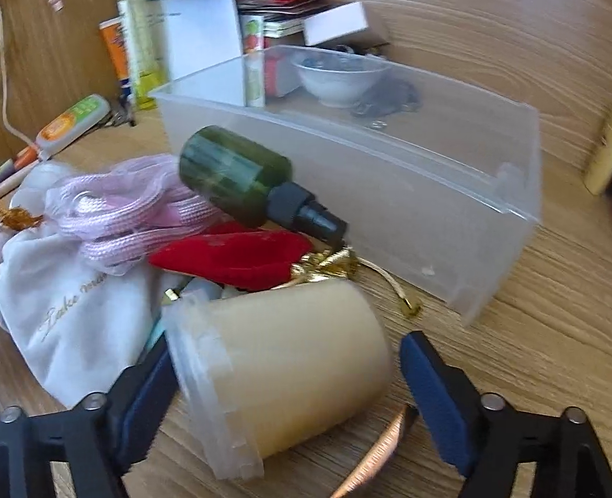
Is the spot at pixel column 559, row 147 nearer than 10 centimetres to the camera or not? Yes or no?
No.
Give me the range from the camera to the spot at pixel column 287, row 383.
8.4 centimetres.
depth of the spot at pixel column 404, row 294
17.0 centimetres.
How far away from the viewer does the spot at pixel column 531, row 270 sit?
18.0 centimetres.
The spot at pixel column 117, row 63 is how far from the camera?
35.5 centimetres.
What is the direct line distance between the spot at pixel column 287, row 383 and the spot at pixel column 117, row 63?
49.3 centimetres.
